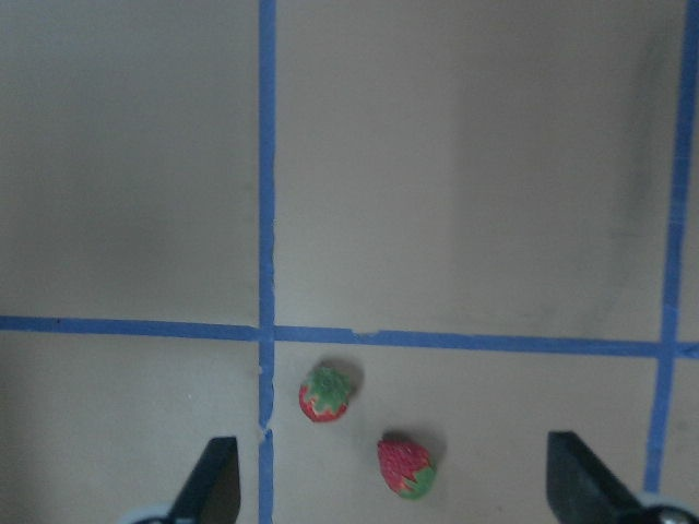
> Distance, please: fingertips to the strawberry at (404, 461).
150 millimetres.
